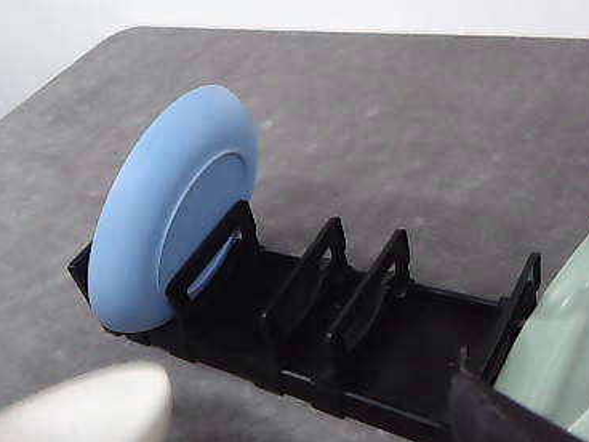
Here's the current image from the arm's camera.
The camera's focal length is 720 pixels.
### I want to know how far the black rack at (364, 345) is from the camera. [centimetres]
51 cm

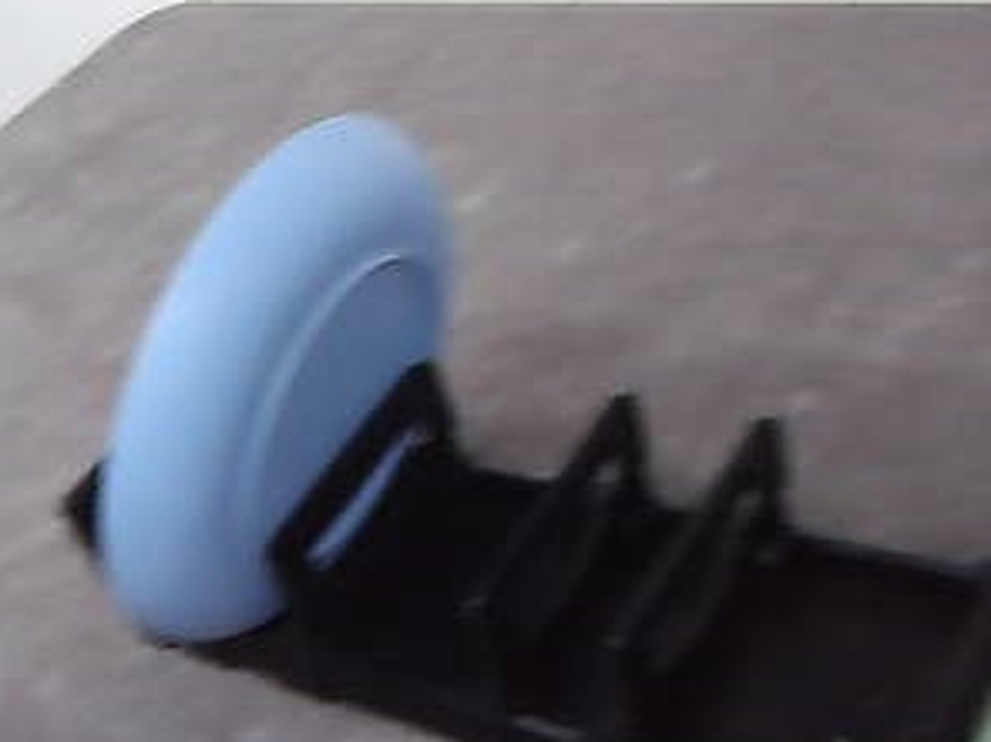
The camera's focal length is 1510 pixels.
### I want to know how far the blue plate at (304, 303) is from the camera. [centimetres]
48 cm

